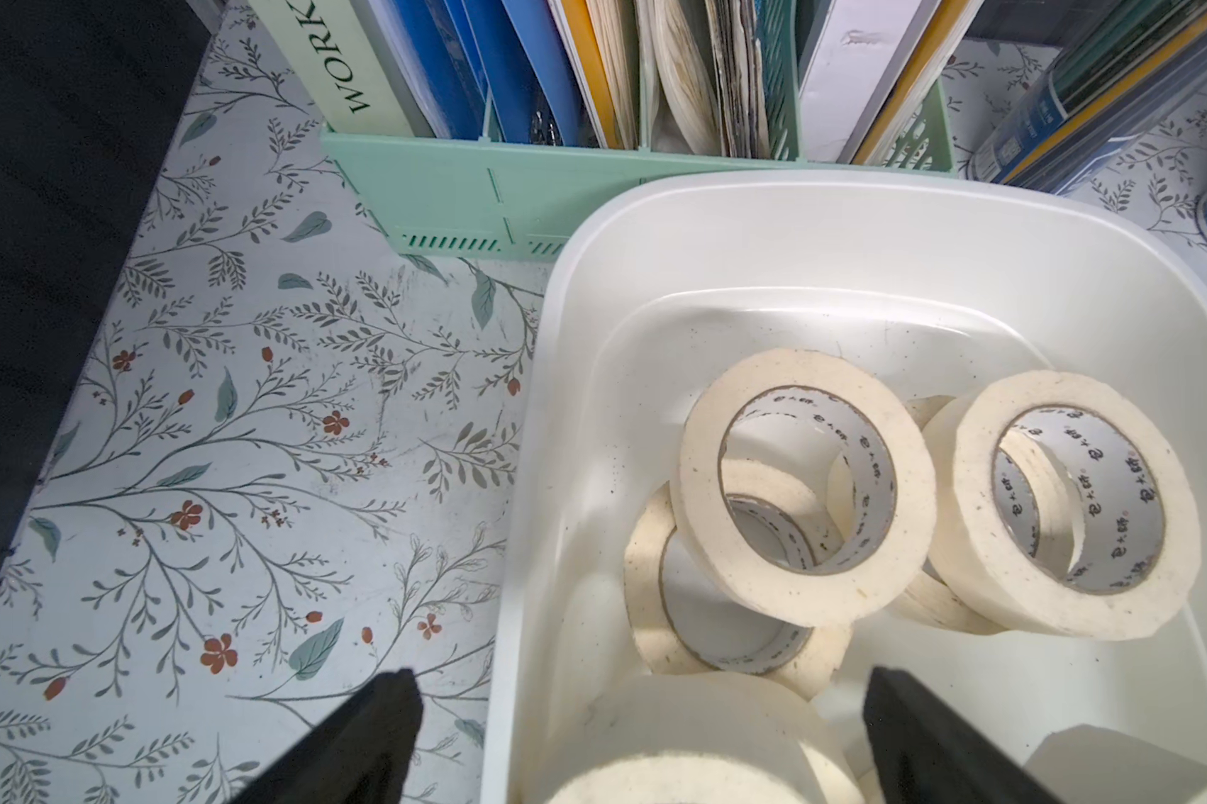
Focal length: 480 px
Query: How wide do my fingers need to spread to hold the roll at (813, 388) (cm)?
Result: 11.5 centimetres
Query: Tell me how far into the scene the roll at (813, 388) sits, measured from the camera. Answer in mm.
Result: 225 millimetres
